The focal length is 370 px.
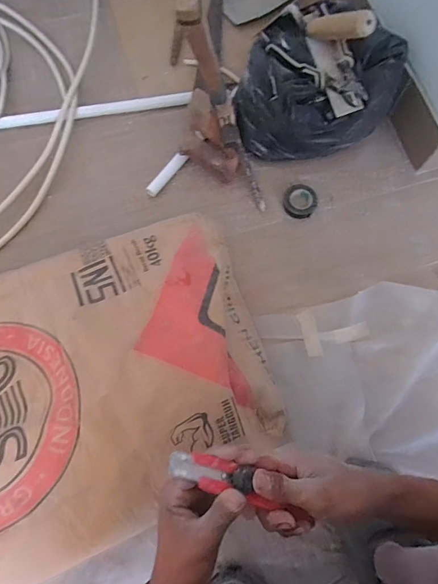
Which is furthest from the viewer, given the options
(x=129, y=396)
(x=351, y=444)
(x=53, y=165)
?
(x=53, y=165)

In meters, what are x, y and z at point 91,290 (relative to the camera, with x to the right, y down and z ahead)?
(-0.166, -0.003, 0.486)

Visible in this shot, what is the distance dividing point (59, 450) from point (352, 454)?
38.1 centimetres

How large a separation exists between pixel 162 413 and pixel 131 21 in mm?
779

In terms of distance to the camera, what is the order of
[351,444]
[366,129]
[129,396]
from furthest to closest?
1. [366,129]
2. [351,444]
3. [129,396]

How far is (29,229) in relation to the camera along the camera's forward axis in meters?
0.653

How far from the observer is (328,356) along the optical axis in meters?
0.572

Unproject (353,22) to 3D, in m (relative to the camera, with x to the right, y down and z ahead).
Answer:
(0.182, -0.366, 0.502)

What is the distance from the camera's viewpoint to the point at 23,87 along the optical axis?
28.64 inches

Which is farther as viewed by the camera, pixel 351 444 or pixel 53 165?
pixel 53 165

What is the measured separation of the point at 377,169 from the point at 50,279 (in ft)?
1.883

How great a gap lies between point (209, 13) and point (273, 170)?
0.373m

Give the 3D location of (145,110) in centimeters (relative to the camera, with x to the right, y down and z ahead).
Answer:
(-13.9, -34.1, 69.8)

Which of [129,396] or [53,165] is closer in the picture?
[129,396]

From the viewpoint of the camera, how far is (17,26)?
76.5 cm

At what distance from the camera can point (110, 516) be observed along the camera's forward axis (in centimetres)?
41.6

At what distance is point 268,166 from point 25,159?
0.449 m

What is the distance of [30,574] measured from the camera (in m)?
0.396

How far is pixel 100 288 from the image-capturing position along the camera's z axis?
0.487m

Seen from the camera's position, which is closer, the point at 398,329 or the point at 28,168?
the point at 398,329

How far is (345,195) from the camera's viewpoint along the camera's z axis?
658 millimetres

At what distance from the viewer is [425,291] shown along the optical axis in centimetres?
60.0

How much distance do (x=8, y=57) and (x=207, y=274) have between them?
2.134 ft
